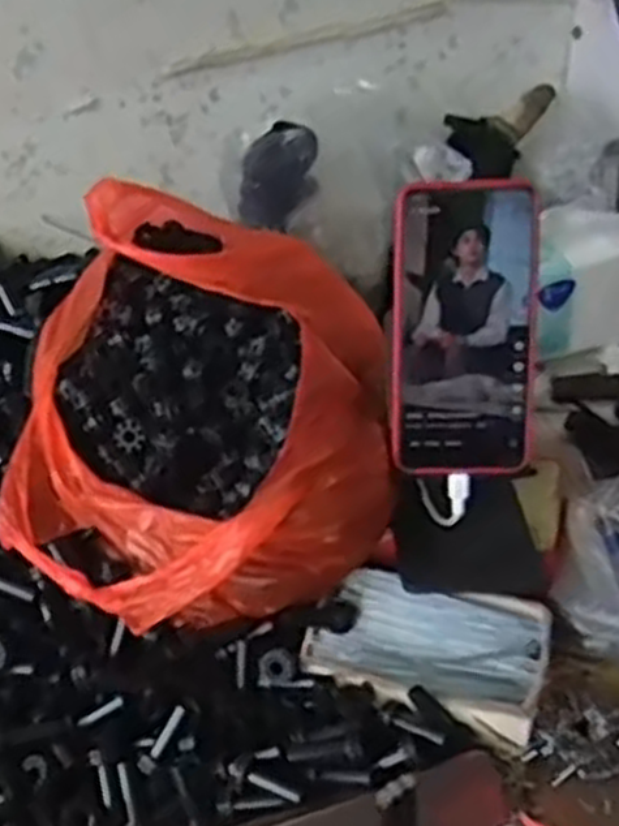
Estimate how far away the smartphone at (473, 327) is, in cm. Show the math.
Opposite edges: (467, 180), (467, 475)
Physical span across the line of sight ≈ 16.5 cm
Span in the image = 475 − 180 = 295 px
Focal length ≈ 1020 px
Depth = focal length × physical span / span in the image = 1020 × 16.5 / 295 = 57.1 cm
